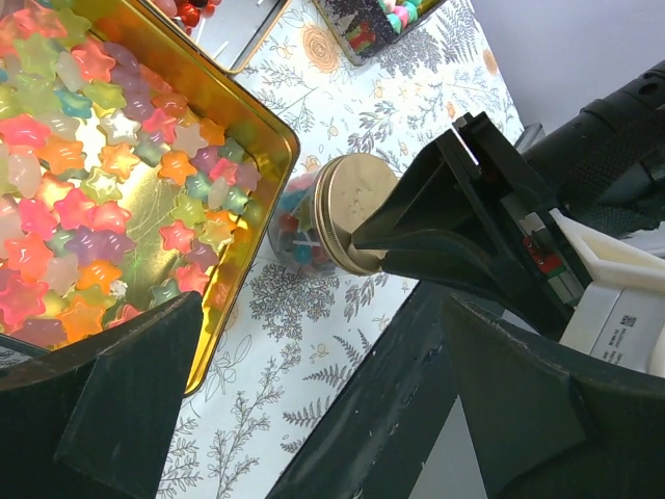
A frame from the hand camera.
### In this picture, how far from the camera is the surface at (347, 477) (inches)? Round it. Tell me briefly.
Relative to the camera, the surface at (347, 477) sits at a depth of 12 inches.

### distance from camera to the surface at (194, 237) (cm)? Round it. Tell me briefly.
The surface at (194, 237) has a depth from the camera of 25 centimeters.

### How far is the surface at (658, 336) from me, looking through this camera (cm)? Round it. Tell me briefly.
The distance from the camera to the surface at (658, 336) is 11 centimeters.

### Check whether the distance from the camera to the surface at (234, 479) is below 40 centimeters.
Yes

